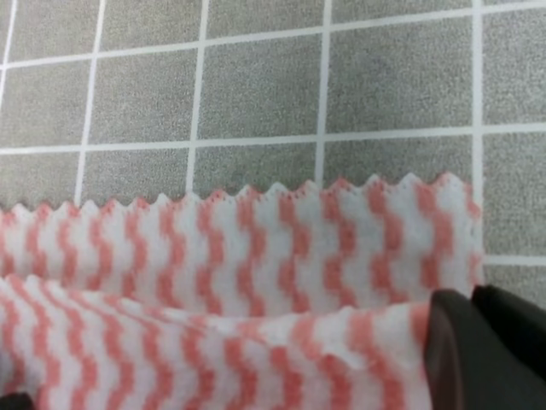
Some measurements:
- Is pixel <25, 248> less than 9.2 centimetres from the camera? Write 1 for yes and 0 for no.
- 0
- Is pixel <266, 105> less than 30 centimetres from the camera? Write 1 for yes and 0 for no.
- 1
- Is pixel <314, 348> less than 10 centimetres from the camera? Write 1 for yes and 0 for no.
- 0
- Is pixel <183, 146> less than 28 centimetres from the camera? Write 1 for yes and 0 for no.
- 1
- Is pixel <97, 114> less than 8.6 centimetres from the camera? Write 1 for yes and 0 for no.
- 0
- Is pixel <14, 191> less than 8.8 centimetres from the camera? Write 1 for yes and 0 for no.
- 0
